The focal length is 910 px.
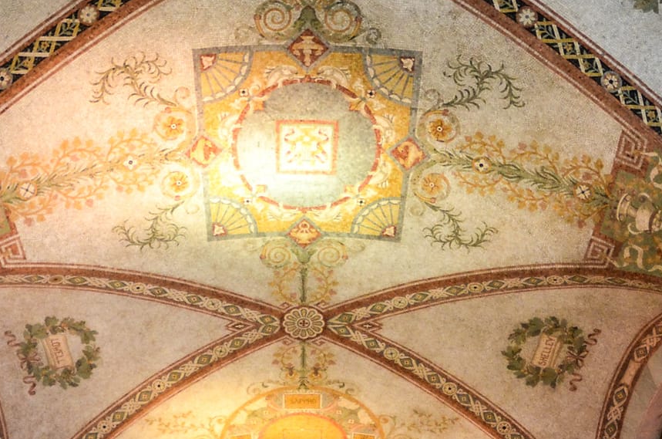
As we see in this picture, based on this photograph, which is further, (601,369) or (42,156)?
(601,369)

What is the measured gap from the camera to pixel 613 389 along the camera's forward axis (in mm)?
9055

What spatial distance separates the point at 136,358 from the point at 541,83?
4.91m

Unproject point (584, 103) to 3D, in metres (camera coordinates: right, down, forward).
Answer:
(1.82, -0.82, 6.72)

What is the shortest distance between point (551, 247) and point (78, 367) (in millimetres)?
4787

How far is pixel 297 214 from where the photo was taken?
807 cm

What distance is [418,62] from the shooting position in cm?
680

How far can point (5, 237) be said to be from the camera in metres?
7.51

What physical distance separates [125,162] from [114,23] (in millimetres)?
1270

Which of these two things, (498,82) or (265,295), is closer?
(498,82)

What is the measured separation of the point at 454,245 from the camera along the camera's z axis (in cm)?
821

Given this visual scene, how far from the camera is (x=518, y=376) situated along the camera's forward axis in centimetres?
937

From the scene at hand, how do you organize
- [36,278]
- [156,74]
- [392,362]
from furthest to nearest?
[392,362] > [36,278] > [156,74]

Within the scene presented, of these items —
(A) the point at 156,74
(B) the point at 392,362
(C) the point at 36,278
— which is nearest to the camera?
(A) the point at 156,74

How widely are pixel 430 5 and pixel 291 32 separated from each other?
39.4 inches

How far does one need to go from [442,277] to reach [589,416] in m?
2.36

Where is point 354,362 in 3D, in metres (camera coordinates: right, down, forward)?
(0.25, 1.52, 9.64)

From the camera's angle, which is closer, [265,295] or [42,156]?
[42,156]

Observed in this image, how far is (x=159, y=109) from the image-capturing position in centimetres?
702

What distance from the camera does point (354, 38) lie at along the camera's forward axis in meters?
6.74

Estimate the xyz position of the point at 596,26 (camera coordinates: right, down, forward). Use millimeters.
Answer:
(1791, -1286, 6342)

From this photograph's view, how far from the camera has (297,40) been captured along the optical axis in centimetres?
675

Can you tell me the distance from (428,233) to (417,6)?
7.61ft
